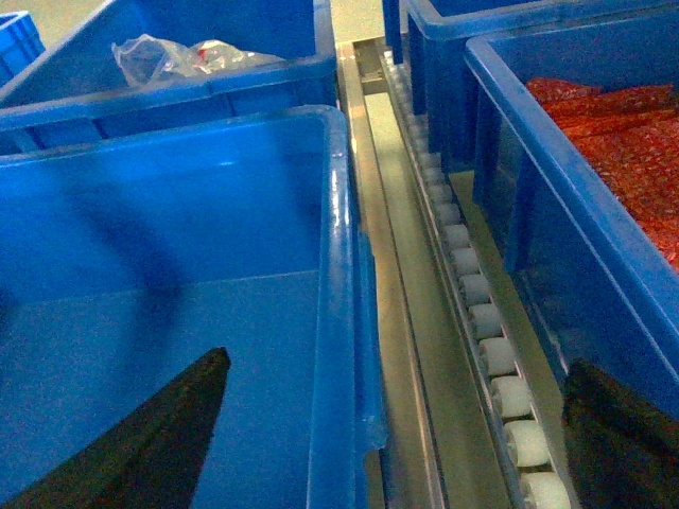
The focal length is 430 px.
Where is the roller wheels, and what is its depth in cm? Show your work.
Position in the image: (483, 318)
Edge pixels: (471, 323), (499, 318)
Size in the image = sqrt((499 - 471)**2 + (323 - 318)**2) = 28 px
Actual size ~ 2.5 cm
Depth = focal length * actual size / size in the image = 430 * 2.5 / 28 = 38.4 cm
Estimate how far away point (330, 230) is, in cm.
21.3
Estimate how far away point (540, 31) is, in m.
0.375
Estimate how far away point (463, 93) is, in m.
0.421
